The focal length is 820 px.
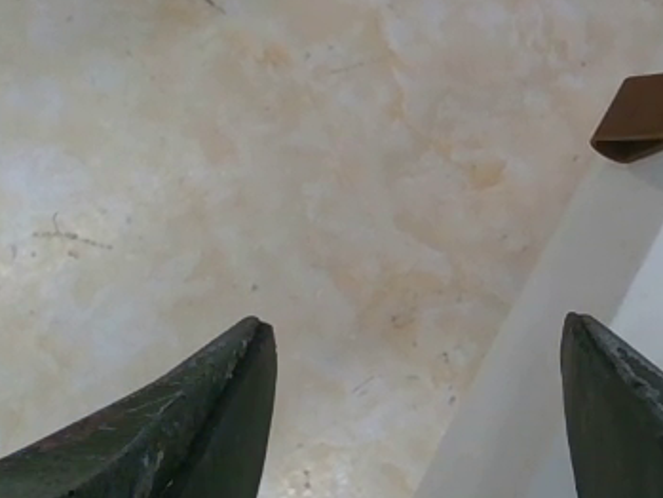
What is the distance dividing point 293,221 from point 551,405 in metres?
0.225

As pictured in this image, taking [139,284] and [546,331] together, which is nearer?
[546,331]

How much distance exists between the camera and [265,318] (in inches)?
14.87

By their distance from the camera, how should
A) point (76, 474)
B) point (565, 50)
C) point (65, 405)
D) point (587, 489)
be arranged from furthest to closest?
point (565, 50) > point (65, 405) > point (587, 489) > point (76, 474)

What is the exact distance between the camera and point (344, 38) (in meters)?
0.385

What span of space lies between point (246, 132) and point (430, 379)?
5.58 inches

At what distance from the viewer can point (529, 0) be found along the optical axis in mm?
395

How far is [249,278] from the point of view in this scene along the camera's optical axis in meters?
0.377

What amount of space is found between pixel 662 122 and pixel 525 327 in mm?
64

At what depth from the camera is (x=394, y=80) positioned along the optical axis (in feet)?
1.270

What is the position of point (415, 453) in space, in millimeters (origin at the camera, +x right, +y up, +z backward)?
(40, -94, -381)

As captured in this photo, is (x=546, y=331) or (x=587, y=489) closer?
(x=587, y=489)

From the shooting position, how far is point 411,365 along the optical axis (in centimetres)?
38.3

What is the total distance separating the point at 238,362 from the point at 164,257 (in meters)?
0.262

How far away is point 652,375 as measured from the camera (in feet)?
0.355

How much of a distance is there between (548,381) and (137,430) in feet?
0.356

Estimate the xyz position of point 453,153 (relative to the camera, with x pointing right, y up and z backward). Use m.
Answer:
(0.059, 0.046, -0.388)

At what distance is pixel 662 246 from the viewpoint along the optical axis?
0.162m

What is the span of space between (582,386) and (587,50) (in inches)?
12.15

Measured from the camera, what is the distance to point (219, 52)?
0.380 metres

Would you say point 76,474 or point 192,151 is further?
point 192,151

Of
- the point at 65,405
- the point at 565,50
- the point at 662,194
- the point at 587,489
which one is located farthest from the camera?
the point at 565,50

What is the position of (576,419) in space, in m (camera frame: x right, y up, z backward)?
(0.040, -0.028, -0.130)
